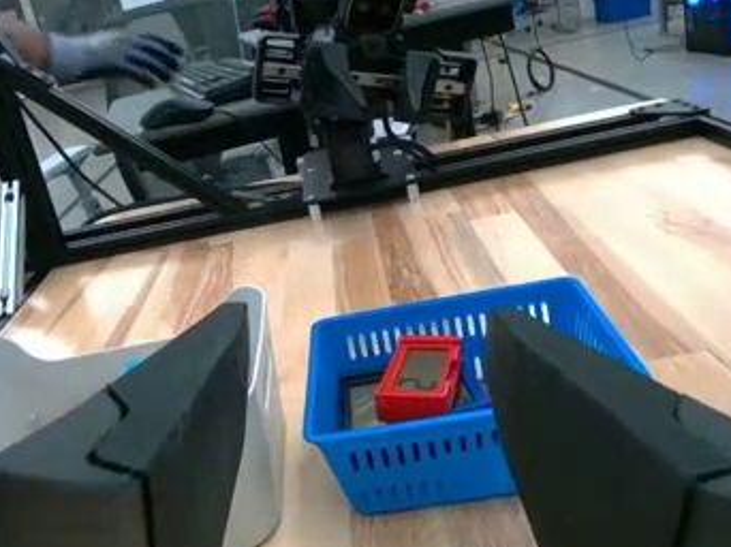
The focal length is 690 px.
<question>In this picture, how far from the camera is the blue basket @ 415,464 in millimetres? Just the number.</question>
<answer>313</answer>
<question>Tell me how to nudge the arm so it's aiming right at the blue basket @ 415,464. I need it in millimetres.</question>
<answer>right by 40, then down by 160</answer>
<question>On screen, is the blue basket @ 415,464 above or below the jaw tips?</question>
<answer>below</answer>
